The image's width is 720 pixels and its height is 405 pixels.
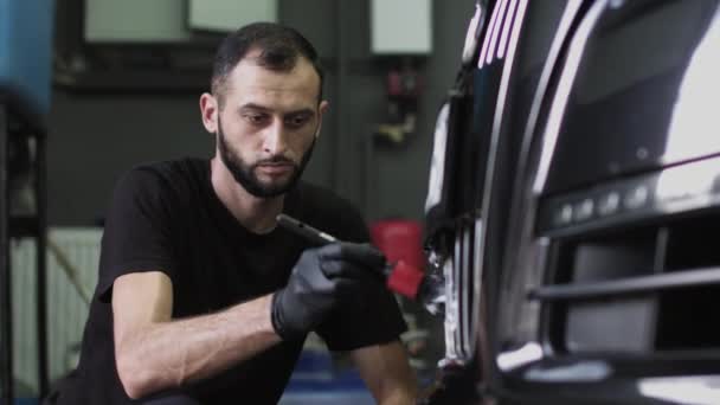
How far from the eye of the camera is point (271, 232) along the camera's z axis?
1.32 meters

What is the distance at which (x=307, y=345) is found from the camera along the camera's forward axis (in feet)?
9.71

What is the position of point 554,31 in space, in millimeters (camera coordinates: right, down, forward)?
(113, -99, 491)

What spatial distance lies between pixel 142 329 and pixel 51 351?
2.20 m

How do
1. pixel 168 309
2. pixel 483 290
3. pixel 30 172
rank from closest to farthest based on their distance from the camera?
1. pixel 483 290
2. pixel 168 309
3. pixel 30 172

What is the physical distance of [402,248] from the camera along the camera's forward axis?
298 cm

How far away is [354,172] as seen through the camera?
3311 mm

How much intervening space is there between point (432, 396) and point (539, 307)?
17 cm

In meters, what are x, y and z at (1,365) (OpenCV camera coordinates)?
(-0.78, 0.35, 1.83)

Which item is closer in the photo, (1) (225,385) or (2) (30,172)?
(1) (225,385)

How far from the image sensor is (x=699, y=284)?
395 mm

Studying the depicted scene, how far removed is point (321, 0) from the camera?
333 cm

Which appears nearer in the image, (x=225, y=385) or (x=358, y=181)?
(x=225, y=385)

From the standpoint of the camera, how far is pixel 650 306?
41cm

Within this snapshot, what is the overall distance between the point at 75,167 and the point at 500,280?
120 inches

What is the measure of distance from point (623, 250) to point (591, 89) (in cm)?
9

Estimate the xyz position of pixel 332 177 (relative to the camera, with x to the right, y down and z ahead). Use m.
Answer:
(-0.11, -0.10, 3.32)

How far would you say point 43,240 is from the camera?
2.21 m

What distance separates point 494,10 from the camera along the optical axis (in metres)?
0.59

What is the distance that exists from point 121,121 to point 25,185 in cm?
106

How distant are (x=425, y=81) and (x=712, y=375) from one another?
2.97m

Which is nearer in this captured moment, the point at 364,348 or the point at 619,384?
the point at 619,384

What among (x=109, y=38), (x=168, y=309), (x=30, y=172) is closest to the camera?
(x=168, y=309)
